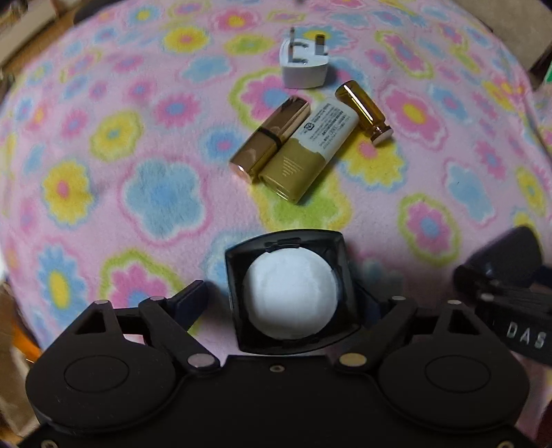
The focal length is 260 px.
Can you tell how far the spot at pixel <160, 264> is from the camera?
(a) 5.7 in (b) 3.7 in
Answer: (a)
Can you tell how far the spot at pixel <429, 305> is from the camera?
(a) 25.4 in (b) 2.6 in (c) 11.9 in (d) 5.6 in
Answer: (d)
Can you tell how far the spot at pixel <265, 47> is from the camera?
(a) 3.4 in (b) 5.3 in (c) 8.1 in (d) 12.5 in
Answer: (c)
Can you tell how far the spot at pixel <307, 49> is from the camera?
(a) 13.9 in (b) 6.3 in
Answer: (b)
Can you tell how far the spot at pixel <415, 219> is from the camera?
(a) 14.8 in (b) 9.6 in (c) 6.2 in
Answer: (c)
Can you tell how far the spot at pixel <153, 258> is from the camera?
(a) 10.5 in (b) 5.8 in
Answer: (b)
